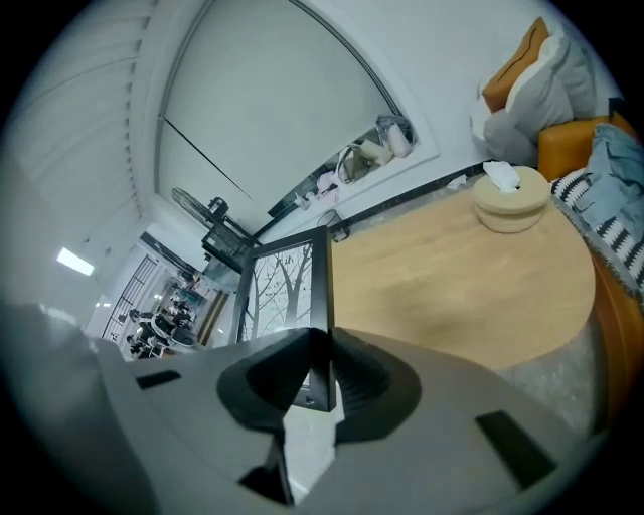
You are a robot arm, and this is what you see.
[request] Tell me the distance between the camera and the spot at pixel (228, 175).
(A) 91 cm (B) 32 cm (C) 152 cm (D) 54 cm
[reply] (C)
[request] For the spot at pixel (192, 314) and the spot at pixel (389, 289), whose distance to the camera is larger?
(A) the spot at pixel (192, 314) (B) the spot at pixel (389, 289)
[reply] (A)
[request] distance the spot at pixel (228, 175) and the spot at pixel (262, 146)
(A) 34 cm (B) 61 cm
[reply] (B)
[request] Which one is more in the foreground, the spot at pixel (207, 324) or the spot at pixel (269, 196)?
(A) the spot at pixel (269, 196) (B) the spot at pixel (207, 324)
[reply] (A)
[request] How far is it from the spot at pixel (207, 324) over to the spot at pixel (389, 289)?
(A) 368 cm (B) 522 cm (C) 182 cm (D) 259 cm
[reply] (A)
